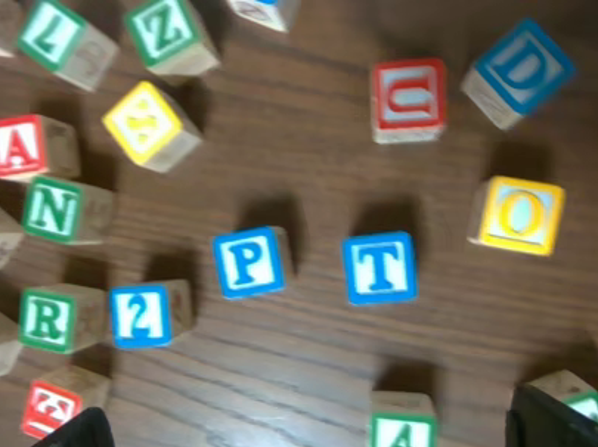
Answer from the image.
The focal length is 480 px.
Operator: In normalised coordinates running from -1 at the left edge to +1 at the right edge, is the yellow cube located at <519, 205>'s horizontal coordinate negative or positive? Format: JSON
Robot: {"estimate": "positive"}
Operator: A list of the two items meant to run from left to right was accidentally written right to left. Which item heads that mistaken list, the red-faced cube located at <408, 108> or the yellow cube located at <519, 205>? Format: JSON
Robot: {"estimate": "the yellow cube"}
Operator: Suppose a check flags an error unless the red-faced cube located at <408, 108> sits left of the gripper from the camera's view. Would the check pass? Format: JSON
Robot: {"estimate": "no"}
